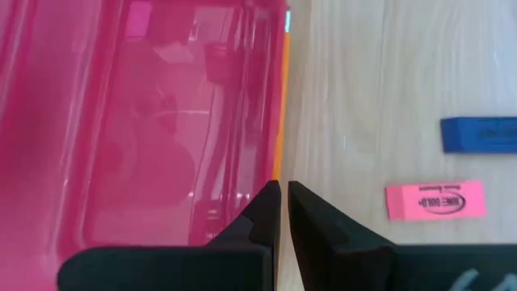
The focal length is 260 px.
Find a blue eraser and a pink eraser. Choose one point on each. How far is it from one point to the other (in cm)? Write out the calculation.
Blue eraser: at (480, 132), depth ≈ 14.9 cm
Pink eraser: at (437, 200), depth ≈ 14.8 cm
Offset across the image ≈ 4.6 cm
Depth offset = 14.9 − 14.8 = 0.1 cm
Total distance = √(offset across the image² + depth offset²) = √(4.6² + 0.1²) = 4.6 cm
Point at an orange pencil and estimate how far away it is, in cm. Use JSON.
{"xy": [283, 107], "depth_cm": 15.9}
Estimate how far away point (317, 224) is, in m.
0.07
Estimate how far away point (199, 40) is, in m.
0.17
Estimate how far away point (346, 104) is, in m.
0.16
